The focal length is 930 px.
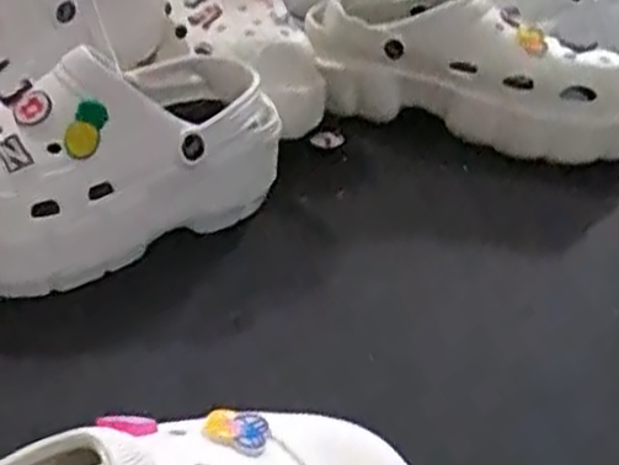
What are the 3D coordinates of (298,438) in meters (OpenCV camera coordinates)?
(-0.004, 0.080, 0.356)

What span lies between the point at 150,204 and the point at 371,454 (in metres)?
0.246

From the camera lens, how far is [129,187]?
530 millimetres

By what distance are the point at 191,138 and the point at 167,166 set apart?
2.2 centimetres

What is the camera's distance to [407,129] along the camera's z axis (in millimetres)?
739

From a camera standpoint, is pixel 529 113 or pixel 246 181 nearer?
pixel 246 181

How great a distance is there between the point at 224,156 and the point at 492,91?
9.02 inches

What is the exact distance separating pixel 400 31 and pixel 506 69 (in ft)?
0.262

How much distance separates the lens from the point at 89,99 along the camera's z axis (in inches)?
19.87

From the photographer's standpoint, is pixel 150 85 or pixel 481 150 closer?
pixel 150 85

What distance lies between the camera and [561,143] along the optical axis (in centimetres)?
69.5

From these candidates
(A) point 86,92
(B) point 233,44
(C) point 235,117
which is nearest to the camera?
(A) point 86,92

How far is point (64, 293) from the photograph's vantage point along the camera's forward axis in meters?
0.542

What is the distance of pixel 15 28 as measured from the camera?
59.3 cm

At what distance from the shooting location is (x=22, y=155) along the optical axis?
0.510 m

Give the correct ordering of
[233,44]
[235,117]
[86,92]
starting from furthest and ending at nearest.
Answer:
[233,44]
[235,117]
[86,92]

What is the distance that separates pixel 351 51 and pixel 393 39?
31mm

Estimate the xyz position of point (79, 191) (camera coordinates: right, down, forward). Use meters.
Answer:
(-0.128, -0.023, 0.510)

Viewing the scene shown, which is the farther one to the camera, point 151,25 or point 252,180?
point 151,25

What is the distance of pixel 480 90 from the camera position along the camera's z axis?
694mm

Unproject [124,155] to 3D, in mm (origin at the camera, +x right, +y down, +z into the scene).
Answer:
(-104, -43, 518)

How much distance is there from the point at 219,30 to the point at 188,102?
0.091m

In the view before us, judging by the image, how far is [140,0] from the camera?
66.4 centimetres
